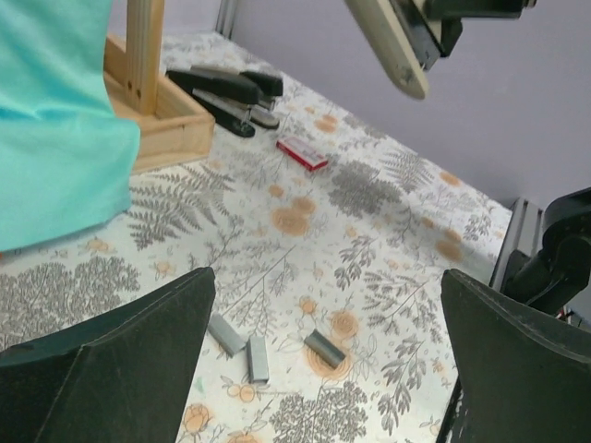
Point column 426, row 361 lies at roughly 36.3 cm from the camera.
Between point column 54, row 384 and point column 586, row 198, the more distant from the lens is point column 586, row 198.
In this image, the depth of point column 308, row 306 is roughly 37.2 cm.
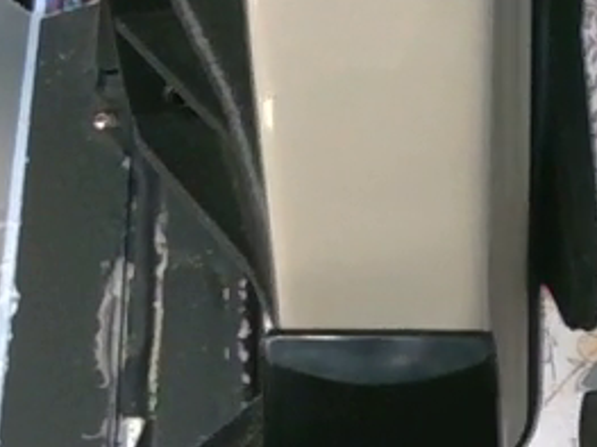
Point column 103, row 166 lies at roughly 50.7 cm from the camera.
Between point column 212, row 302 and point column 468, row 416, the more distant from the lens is point column 212, row 302.
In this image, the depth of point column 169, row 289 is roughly 46.4 cm.
